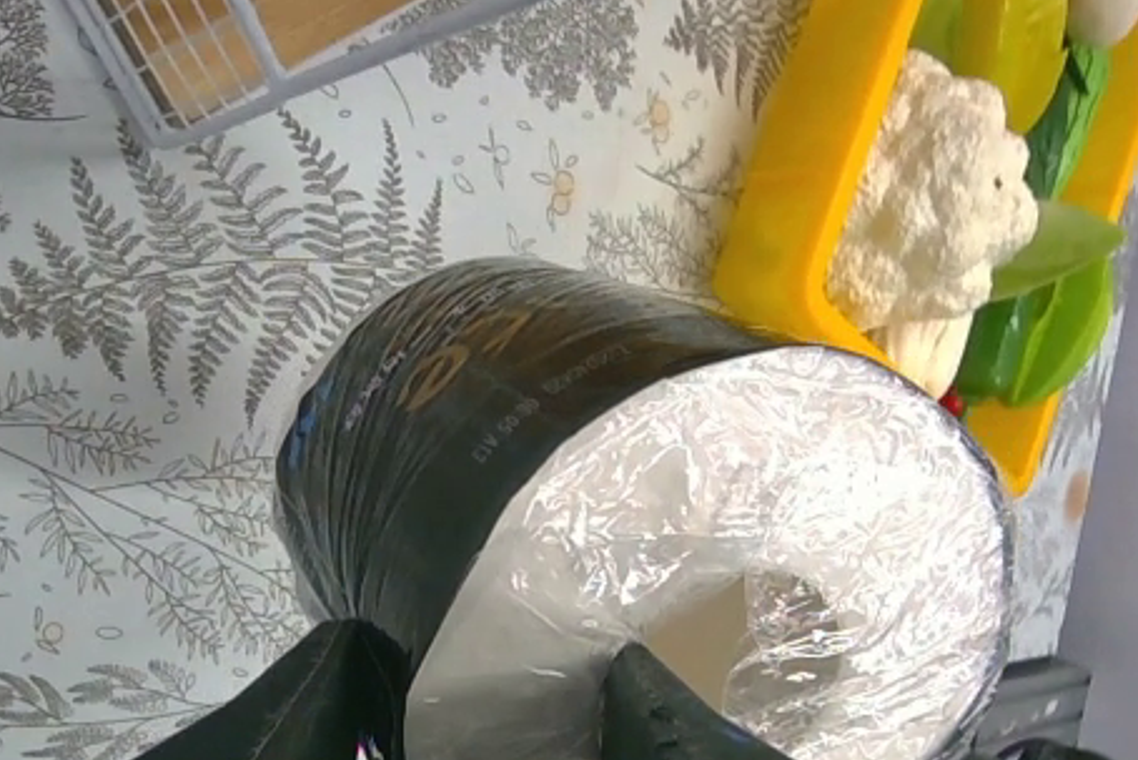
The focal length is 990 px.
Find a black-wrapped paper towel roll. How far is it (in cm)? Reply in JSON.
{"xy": [547, 467], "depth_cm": 11.7}
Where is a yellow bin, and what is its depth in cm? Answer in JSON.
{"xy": [825, 104], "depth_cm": 40.5}
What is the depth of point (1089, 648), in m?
0.789
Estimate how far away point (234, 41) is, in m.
0.277
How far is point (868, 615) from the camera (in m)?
0.142
